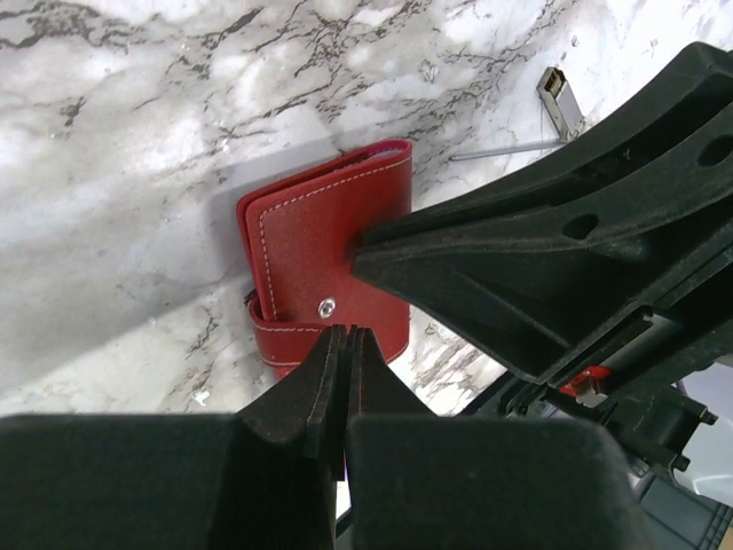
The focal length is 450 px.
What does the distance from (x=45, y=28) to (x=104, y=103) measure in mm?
19

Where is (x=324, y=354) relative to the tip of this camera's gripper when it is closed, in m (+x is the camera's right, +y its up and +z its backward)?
(-0.005, 0.000, 0.037)

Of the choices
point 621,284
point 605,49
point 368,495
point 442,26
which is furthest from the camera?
point 605,49

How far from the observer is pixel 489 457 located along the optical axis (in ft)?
0.104

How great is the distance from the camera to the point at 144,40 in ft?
0.371

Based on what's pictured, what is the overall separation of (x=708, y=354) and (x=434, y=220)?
0.295ft

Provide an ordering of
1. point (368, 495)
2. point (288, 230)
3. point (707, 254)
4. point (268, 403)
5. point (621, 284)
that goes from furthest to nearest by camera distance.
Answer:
point (288, 230)
point (621, 284)
point (707, 254)
point (268, 403)
point (368, 495)

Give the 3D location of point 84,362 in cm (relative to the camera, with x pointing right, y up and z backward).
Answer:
(-8.9, -2.6, -13.9)

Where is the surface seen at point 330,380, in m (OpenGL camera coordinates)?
(-0.008, -0.021, -0.095)

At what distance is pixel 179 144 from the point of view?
130 millimetres

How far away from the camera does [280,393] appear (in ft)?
0.289

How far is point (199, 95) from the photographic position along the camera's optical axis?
0.419ft

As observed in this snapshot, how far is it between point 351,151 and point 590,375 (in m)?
0.118

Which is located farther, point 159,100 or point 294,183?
point 294,183

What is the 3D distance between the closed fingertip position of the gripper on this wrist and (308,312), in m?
0.029

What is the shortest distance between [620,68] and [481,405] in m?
0.287

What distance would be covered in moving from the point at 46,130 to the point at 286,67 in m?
0.070

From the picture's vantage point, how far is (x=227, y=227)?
15.2 cm

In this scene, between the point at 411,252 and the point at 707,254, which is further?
the point at 411,252

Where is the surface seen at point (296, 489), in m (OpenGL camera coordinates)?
(-0.009, -0.026, -0.055)

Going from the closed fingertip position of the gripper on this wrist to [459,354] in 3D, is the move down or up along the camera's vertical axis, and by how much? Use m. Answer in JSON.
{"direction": "down", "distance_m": 0.035}

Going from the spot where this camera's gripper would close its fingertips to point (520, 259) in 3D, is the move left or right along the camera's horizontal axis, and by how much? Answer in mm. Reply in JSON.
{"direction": "right", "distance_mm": 54}

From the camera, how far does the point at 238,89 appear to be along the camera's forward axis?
0.442 feet

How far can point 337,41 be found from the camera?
0.150 metres

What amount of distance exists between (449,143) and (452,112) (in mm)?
14

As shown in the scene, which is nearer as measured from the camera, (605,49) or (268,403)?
(268,403)

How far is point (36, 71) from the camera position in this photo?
0.333 feet
